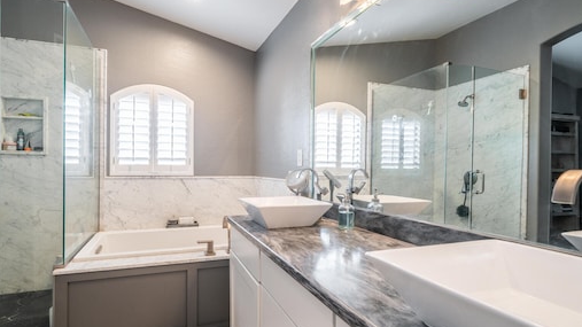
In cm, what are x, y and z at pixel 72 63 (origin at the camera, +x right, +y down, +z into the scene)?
(-165, -75, 223)

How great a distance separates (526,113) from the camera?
2.99 feet

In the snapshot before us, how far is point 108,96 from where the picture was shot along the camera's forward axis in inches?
117

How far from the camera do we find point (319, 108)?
6.98 feet

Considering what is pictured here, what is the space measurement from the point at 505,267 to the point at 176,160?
3.04 meters

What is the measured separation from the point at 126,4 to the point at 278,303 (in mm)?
3292

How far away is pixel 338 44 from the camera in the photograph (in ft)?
6.38

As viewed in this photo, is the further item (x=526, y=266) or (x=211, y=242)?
(x=211, y=242)

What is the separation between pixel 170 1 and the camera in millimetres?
2840

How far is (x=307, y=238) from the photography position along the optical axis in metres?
1.36

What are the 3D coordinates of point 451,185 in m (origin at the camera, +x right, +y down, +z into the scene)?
(0.59, 0.08, 1.18)

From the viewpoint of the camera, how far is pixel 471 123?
3.57 feet

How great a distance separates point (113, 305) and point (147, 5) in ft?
8.91

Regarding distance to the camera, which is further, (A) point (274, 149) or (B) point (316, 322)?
(A) point (274, 149)

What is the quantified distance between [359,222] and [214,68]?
2.60m

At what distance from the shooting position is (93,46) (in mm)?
2890

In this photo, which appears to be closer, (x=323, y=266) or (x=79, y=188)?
(x=323, y=266)

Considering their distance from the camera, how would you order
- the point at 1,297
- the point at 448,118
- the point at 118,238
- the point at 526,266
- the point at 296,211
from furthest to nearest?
the point at 118,238 > the point at 1,297 > the point at 296,211 > the point at 448,118 > the point at 526,266

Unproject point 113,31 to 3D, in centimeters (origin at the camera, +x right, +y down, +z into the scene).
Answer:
(-179, -132, 300)

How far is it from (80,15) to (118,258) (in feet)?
7.85

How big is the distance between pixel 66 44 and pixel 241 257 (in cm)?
202

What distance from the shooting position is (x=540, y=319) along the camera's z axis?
0.67m

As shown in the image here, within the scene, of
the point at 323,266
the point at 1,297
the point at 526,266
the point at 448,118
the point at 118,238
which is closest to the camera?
the point at 526,266
